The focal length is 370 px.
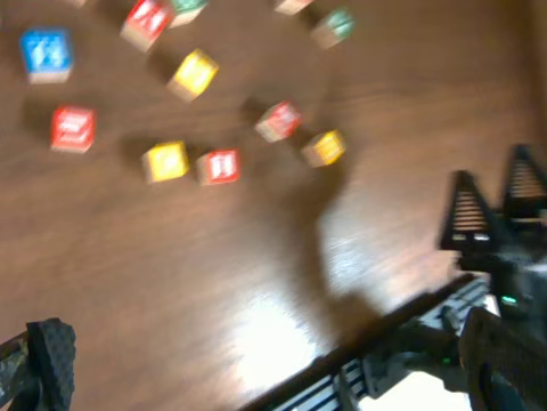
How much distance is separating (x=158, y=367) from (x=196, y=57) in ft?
1.05

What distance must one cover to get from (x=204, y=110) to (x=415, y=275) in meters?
0.41

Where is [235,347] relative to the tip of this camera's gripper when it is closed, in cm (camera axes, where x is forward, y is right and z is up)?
(32.7, -3.9, -12.9)

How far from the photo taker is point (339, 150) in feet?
1.52

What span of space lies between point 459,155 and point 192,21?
0.49 m

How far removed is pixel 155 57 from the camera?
14.86 inches

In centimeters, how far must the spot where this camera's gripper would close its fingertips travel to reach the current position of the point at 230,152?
30.6

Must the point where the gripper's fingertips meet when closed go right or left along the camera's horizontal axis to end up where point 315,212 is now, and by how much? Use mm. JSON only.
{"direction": "right", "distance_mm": 58}

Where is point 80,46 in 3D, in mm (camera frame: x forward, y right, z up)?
(340, -183, 151)

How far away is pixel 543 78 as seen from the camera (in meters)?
0.80

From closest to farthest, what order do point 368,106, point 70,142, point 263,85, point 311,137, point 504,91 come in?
point 70,142 → point 263,85 → point 311,137 → point 368,106 → point 504,91

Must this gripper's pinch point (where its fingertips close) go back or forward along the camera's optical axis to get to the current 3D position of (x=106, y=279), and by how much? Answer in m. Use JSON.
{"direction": "forward", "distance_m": 0.256}

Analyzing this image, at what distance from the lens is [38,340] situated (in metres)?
0.08

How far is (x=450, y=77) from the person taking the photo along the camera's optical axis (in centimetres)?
63.6

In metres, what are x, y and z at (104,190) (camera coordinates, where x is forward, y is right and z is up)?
(0.350, -0.164, 0.015)

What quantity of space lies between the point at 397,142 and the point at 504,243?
0.26 metres

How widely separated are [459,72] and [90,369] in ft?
2.29

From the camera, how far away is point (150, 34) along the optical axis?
347 mm

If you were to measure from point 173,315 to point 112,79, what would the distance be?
24.8cm

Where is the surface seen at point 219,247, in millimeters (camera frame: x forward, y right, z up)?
(413, -61, -47)

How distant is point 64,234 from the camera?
13.08 inches

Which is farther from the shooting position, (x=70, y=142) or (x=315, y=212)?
(x=315, y=212)

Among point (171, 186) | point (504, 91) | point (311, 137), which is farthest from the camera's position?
point (504, 91)

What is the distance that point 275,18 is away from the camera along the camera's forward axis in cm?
45.4

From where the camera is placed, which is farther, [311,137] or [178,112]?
[311,137]

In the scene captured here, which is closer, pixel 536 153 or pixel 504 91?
pixel 504 91

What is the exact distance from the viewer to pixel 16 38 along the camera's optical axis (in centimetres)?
31.3
